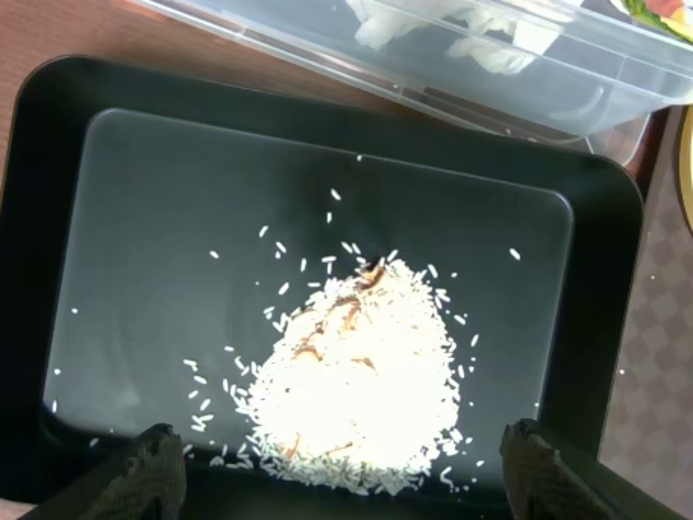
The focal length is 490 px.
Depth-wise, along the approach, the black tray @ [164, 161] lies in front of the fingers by 168 mm.
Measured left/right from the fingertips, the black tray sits 84 mm left.
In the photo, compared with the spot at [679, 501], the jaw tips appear higher.
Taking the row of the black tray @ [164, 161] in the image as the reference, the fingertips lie below it.
